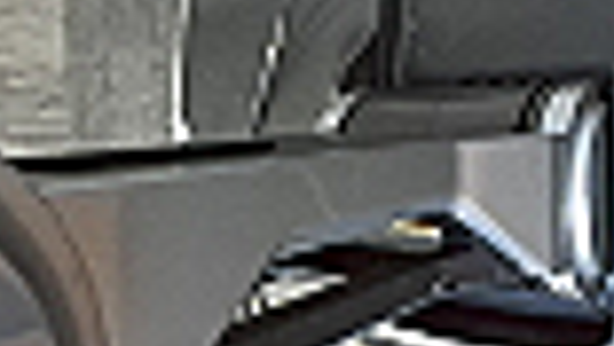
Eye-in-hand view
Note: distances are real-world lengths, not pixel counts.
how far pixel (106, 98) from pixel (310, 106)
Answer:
About 24.0 inches
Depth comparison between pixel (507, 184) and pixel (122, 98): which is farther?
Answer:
Pixel (122, 98)
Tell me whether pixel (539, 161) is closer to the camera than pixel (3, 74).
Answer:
Yep
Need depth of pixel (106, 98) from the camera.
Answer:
About 44.2 inches
